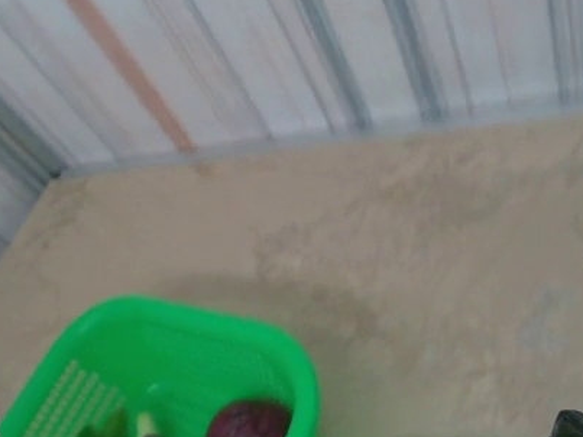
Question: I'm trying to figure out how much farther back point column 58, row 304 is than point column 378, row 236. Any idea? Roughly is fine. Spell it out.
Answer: Fifteen centimetres

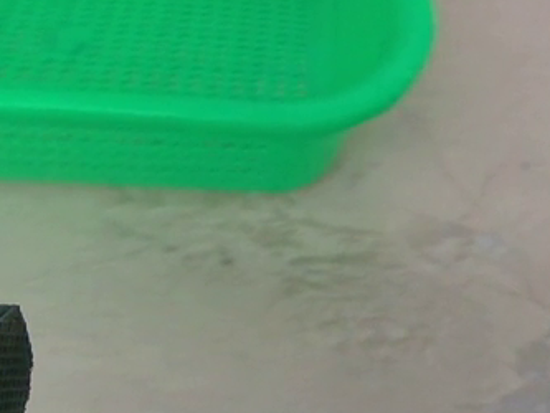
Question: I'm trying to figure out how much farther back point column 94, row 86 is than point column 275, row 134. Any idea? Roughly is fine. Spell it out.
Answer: Thirteen centimetres

